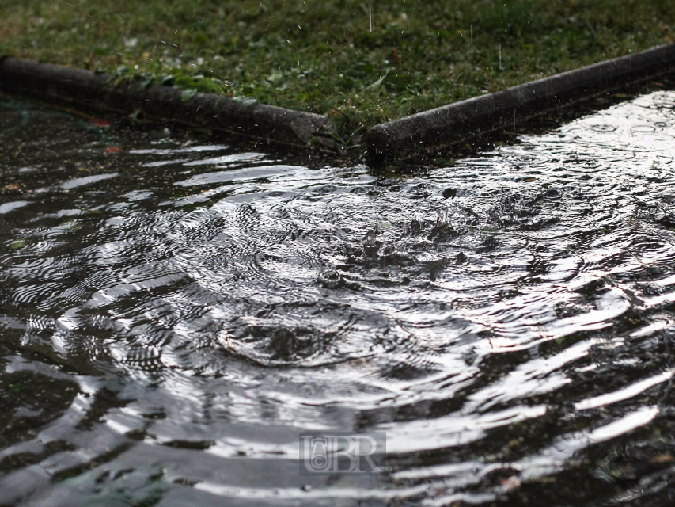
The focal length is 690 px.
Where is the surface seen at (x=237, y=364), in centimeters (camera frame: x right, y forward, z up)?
(-38, 261, -42)

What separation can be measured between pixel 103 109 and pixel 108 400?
4.95 meters

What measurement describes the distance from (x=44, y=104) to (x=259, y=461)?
614 centimetres

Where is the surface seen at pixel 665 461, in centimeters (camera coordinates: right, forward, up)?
(97, 203, -61)

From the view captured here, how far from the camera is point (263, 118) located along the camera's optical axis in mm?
5591

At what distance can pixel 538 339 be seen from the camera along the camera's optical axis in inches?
105

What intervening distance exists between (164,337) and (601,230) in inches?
88.5

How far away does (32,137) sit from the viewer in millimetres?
6024

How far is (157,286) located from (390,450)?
1573mm

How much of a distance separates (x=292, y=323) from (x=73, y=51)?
6.38 metres

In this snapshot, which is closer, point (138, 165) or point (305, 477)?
point (305, 477)

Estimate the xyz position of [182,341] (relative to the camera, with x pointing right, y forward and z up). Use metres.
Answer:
(-0.62, 2.79, -0.35)

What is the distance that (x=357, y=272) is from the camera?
10.6 ft

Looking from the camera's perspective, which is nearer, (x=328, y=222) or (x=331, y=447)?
(x=331, y=447)

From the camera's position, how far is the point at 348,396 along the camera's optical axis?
7.91 ft

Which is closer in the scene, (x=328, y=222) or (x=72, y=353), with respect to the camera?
(x=72, y=353)

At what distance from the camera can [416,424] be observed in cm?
226

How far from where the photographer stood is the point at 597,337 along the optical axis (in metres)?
2.66

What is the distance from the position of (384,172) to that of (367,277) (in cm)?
169

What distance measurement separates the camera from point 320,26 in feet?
27.2

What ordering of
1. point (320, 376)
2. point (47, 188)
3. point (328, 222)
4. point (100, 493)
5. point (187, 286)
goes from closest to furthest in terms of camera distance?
point (100, 493)
point (320, 376)
point (187, 286)
point (328, 222)
point (47, 188)

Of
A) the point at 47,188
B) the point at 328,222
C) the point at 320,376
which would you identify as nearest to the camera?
the point at 320,376

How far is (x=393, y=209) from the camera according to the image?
13.1ft
